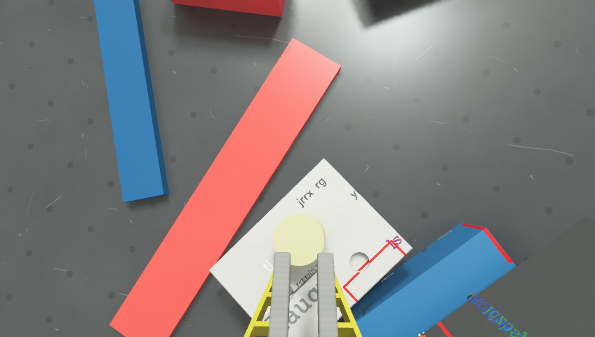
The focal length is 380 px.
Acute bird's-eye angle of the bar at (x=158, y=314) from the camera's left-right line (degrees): 57°
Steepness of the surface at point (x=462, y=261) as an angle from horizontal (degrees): 0°
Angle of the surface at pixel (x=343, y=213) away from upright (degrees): 90°
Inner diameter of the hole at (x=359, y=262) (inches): 0.3 inches
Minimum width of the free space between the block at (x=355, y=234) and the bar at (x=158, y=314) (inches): 0.2 inches
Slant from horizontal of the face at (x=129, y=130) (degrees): 0°
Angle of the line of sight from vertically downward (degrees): 7°
